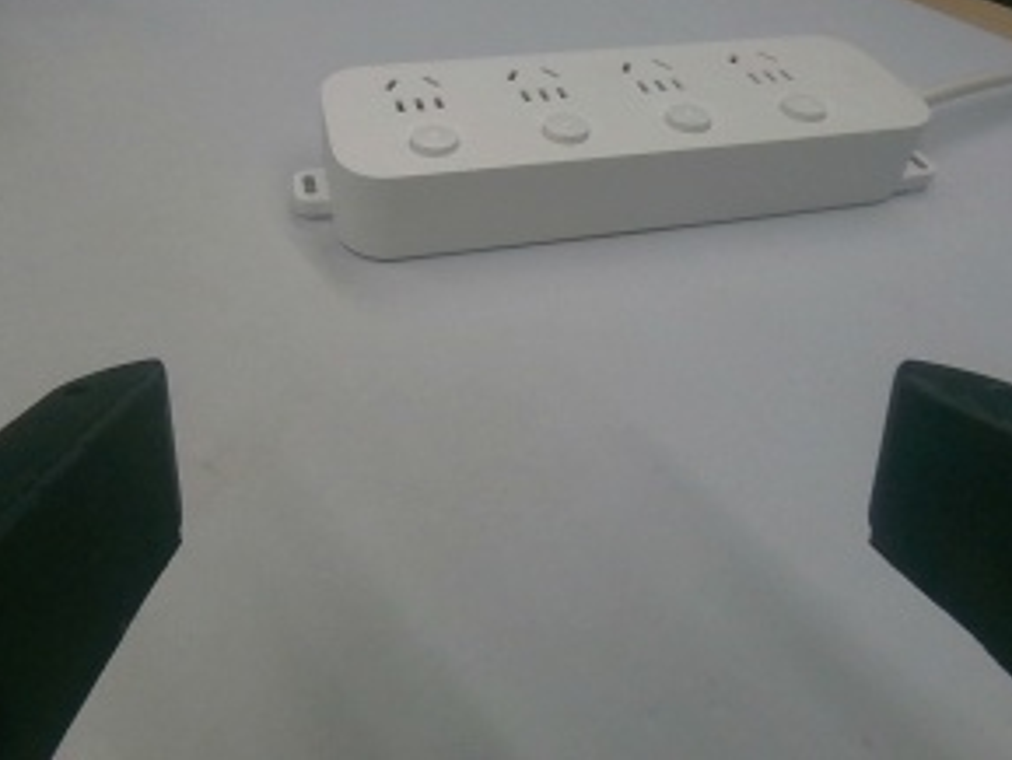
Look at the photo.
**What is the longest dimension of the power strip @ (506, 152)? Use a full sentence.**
The longest side of the power strip @ (506, 152) is approximately 192 mm.

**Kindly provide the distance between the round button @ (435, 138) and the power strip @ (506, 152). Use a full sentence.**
As the crow flies, the round button @ (435, 138) to the power strip @ (506, 152) is 21 mm.

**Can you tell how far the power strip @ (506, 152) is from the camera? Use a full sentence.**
The depth of the power strip @ (506, 152) is 226 mm.

